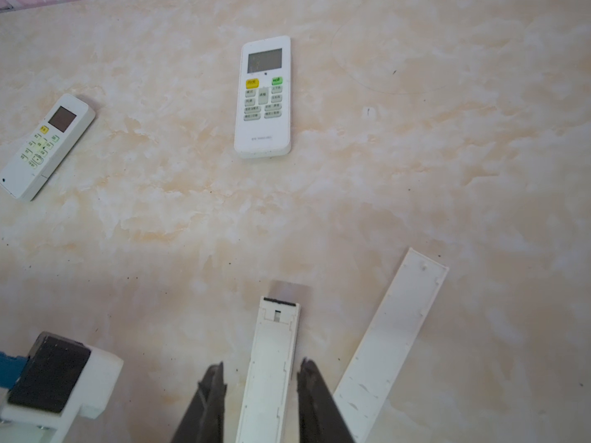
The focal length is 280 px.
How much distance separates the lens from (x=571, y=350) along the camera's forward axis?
0.668 ft

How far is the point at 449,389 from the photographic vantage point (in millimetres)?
201

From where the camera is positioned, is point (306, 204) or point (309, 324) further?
point (306, 204)

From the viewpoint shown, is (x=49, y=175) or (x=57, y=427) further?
(x=49, y=175)

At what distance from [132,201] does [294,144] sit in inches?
6.98

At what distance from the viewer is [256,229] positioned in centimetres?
25.0

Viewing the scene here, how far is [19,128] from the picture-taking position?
329mm

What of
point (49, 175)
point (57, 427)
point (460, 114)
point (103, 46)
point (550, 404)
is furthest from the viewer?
point (103, 46)

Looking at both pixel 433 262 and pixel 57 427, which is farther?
pixel 433 262

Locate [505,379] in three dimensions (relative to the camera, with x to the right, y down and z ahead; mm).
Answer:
(134, 96, 201)

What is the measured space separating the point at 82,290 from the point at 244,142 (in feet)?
0.688

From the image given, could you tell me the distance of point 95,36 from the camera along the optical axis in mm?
368

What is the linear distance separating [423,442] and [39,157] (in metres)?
0.441

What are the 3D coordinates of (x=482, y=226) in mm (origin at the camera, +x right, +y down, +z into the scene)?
(139, 4, 233)

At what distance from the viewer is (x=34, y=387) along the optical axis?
0.123m

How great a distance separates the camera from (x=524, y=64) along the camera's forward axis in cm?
27.4

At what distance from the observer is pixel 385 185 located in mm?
251

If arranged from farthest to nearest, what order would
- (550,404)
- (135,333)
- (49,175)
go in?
(49,175) → (135,333) → (550,404)

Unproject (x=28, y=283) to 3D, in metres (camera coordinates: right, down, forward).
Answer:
(-0.280, 0.061, 0.255)

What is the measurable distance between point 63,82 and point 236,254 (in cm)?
35.7

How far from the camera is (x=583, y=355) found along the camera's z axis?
20.3 cm

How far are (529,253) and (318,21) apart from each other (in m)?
0.289

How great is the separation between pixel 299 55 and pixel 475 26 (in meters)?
0.167
